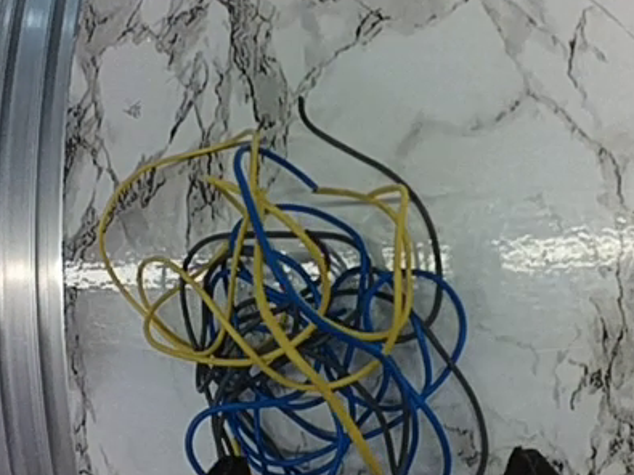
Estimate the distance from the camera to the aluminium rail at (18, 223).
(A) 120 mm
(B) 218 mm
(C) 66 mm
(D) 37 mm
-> B
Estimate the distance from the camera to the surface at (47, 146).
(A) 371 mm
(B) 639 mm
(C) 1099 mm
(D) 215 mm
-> D
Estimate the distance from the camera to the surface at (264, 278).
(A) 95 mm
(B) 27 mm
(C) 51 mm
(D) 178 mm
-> D
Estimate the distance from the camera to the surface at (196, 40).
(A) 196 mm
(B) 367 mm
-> A
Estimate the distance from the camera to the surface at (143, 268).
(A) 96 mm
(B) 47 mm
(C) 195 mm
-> C
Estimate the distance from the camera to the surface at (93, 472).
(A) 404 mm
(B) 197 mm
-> B
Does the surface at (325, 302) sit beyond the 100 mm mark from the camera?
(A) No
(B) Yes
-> B
